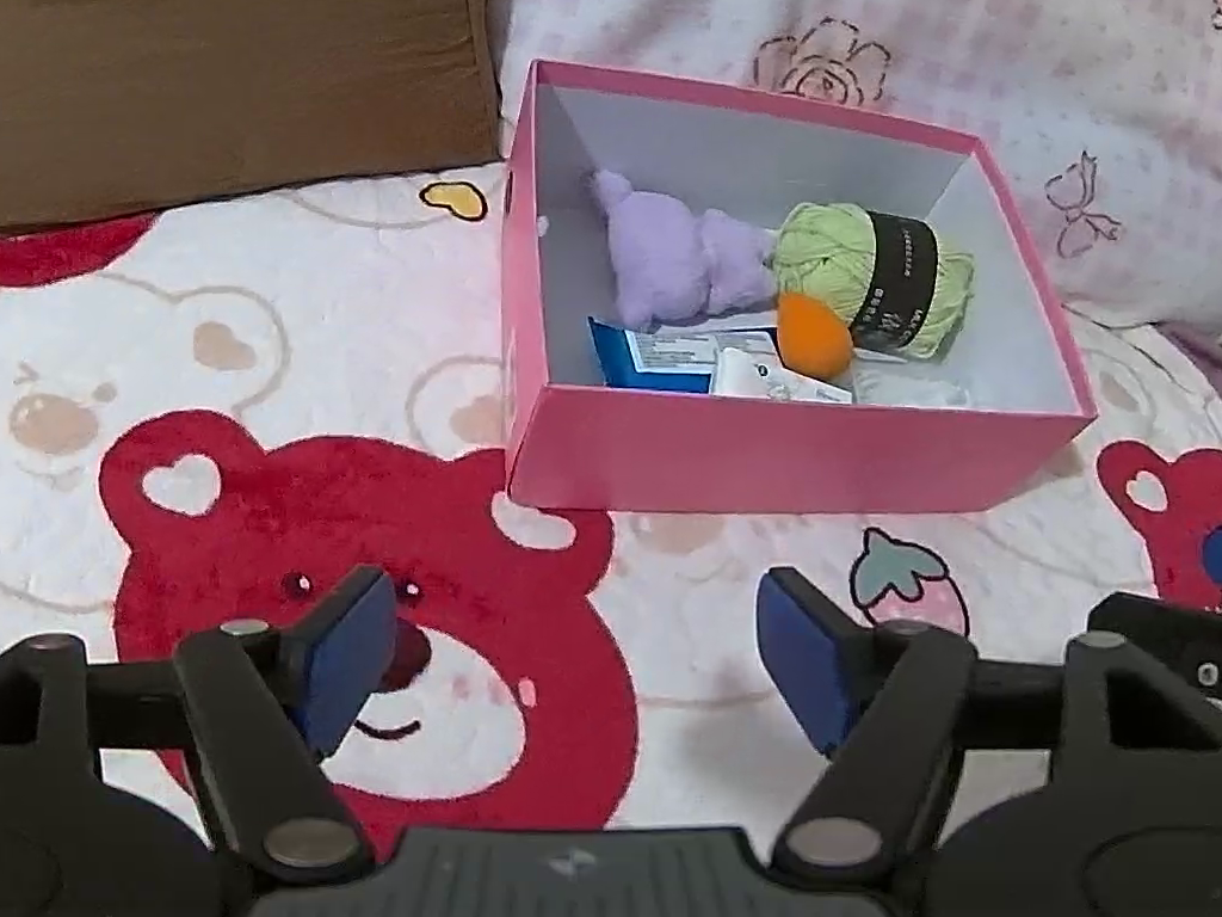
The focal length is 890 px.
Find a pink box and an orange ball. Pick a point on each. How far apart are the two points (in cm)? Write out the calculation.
Pink box: pixel (751, 154), depth ≈ 50.8 cm
Orange ball: pixel (810, 343), depth ≈ 46.6 cm
Difference across the image ≈ 11.5 cm
Depth difference = 50.8 - 46.6 = 4.2 cm
Straight-line distance = √(difference across the image² + depth difference²) = √(11.5² + 4.2²) = 12.2 cm
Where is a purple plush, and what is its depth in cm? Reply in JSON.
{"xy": [685, 266], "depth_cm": 48.5}
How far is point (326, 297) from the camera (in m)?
0.468
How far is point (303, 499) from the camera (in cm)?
40.2
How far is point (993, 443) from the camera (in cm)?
40.1
